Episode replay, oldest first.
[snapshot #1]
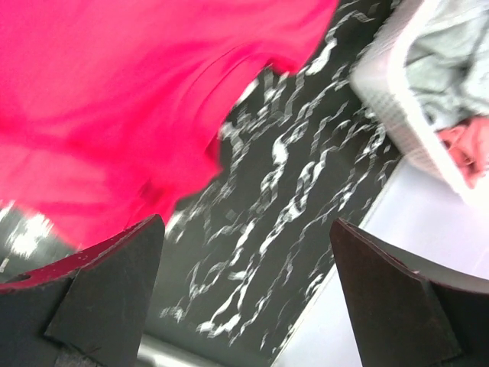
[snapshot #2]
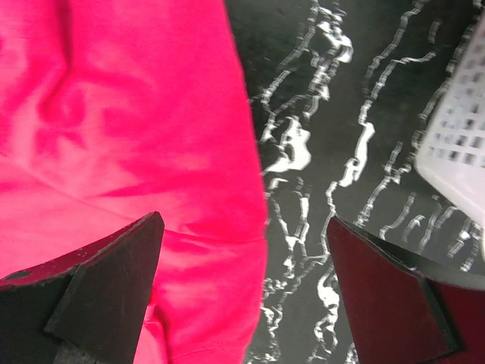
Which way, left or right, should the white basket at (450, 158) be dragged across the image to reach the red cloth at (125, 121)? Left
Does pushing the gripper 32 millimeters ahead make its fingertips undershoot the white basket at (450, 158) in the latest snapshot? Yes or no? Yes
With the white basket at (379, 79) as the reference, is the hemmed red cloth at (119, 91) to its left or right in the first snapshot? Left
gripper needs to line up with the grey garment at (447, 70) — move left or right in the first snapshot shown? Right
